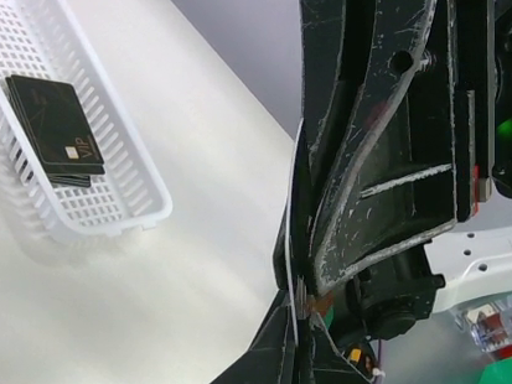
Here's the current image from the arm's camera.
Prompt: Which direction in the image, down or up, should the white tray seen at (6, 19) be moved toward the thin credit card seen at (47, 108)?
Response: down

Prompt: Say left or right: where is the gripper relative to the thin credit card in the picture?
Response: right

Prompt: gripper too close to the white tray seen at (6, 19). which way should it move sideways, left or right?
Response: right

